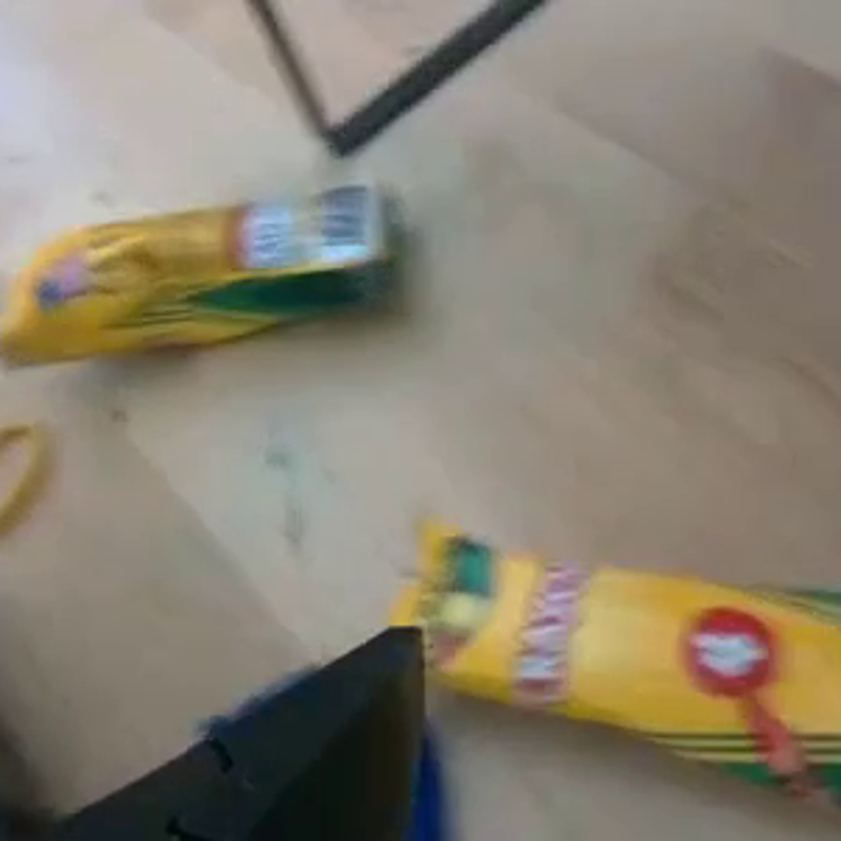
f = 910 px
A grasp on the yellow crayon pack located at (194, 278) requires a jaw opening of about 3.1 cm.
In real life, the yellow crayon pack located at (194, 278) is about 9.2 cm long.
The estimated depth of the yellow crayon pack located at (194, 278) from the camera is 21.0 cm.
